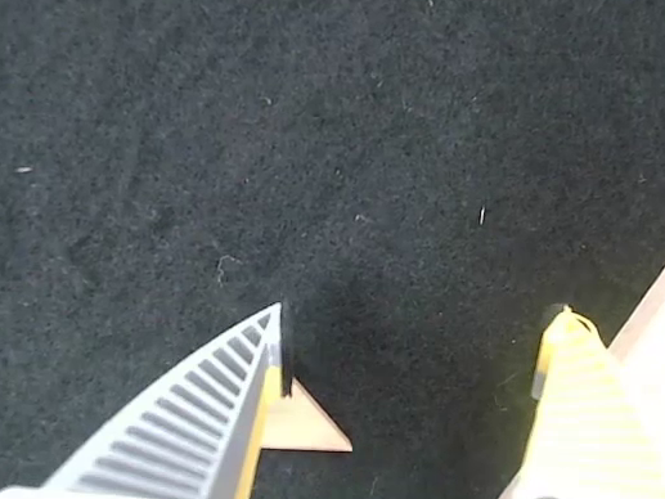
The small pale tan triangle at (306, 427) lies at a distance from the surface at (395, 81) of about 8.9 cm.
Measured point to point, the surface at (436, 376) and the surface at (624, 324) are 5.3 cm apart.
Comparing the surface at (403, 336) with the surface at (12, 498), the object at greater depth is the surface at (403, 336).
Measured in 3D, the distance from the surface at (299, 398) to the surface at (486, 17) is 10.7 cm.
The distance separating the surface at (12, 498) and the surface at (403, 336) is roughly 9.7 cm.
